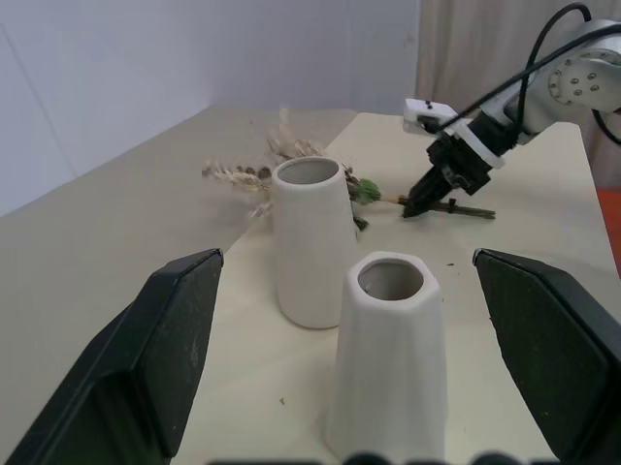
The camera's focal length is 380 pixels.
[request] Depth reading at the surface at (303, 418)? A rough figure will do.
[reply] 11 inches
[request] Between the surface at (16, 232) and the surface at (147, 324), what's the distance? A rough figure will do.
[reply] 25 inches
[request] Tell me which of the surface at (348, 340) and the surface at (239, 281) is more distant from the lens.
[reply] The surface at (239, 281)
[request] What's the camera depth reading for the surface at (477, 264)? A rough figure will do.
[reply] 4 inches
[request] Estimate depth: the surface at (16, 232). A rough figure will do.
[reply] 21 inches
